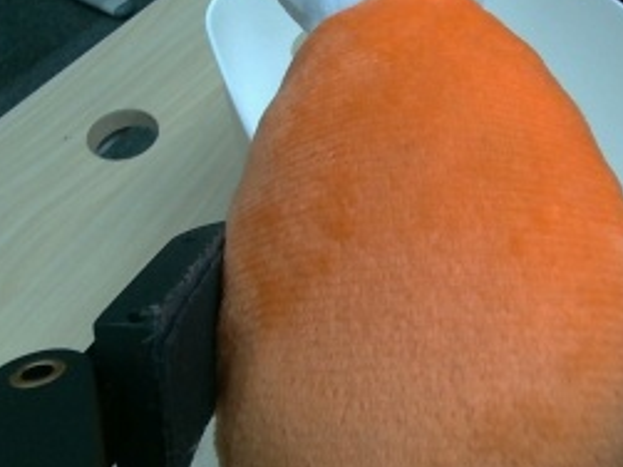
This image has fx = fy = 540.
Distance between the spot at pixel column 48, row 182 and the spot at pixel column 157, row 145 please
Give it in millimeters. 74mm
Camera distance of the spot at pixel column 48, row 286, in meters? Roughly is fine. 0.33m
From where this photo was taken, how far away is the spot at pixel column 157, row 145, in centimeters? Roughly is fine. 39cm
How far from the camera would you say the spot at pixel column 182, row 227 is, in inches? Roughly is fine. 14in
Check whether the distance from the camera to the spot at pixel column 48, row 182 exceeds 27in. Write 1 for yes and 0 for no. 0
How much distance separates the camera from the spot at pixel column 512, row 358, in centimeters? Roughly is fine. 6cm
